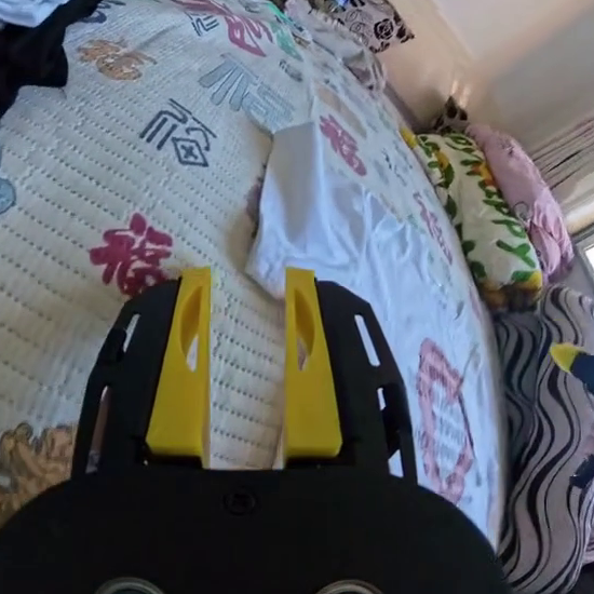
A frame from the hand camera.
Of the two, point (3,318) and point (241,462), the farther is point (241,462).
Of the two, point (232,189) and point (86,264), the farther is point (232,189).
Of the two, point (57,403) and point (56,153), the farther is point (56,153).
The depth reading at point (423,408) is 14.7 in.
